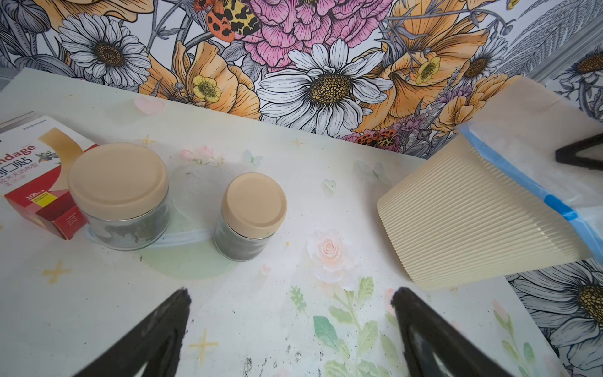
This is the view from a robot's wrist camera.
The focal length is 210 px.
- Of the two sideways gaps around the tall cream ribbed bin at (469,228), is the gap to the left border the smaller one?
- No.
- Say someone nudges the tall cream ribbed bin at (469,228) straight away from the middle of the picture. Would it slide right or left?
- Right.
